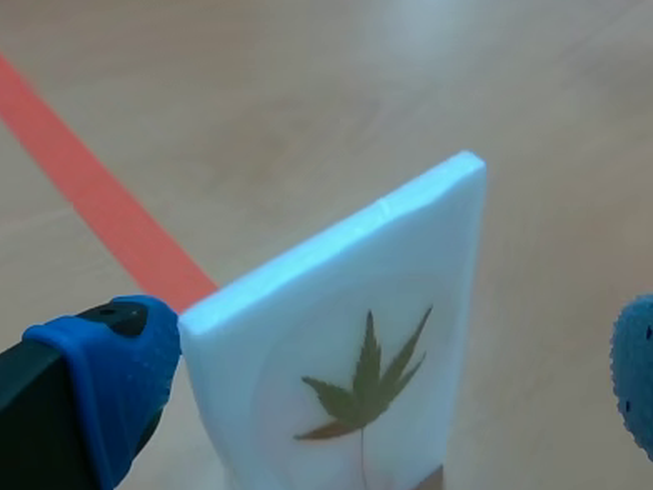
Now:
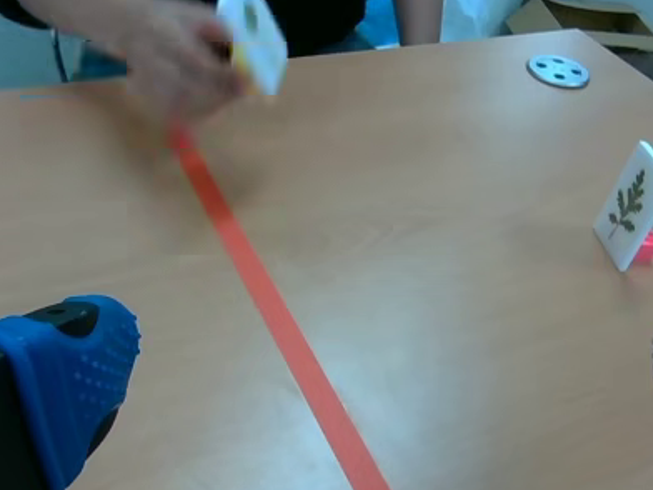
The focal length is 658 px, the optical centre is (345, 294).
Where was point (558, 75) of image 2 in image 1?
out of view
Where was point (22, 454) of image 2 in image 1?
on the gripper
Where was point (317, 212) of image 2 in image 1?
[237, 98]
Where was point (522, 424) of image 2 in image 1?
out of view
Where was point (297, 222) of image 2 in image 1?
[203, 122]
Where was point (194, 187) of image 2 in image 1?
out of view
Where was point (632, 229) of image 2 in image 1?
out of view
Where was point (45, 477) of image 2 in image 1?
on the gripper
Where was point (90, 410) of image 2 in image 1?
on the gripper
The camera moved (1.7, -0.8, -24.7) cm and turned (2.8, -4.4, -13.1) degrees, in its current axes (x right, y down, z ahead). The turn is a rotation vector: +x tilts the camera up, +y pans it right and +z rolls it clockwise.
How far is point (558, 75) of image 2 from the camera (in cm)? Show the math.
Same point in image 1: out of view, so can't triangulate
Depth by eye ~ 73.0 cm
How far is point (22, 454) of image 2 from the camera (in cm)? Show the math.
Same point in image 1: it moves with the camera, so can't triangulate
Depth by eye ~ 8.8 cm
